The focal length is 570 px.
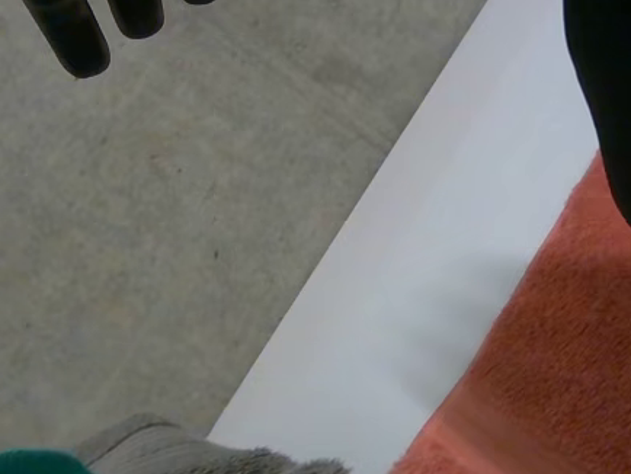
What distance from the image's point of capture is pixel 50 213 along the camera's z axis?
1.857 feet

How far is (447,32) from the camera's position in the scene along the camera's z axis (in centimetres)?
64.9

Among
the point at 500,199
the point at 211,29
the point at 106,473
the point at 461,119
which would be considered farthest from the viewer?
the point at 211,29

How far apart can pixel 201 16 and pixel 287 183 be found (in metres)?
0.198

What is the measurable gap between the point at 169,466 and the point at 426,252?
0.777 ft

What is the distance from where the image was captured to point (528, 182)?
353 millimetres

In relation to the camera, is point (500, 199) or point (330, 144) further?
point (330, 144)

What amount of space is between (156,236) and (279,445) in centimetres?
25.7

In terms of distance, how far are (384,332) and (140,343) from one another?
30.5cm

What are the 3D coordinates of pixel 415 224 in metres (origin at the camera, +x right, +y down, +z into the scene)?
(0.081, -0.011, 0.465)

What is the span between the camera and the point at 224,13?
0.588 m

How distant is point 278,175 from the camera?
24.35 inches

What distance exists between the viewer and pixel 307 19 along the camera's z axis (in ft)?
2.000

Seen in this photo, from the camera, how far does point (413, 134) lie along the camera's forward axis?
0.605m

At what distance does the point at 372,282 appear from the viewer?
1.559 feet

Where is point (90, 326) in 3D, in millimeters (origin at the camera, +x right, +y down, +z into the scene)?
(-230, 91, 587)

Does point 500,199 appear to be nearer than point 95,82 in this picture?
Yes

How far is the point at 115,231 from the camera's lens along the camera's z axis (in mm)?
583

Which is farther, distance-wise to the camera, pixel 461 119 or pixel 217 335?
pixel 217 335

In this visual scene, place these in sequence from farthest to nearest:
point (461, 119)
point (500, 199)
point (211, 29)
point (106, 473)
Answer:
point (211, 29), point (461, 119), point (500, 199), point (106, 473)

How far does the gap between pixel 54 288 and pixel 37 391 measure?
4.18 inches

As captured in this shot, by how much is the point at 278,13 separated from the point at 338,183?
19.6 cm

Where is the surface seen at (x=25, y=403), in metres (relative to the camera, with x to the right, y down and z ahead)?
(-0.292, 0.167, 0.579)
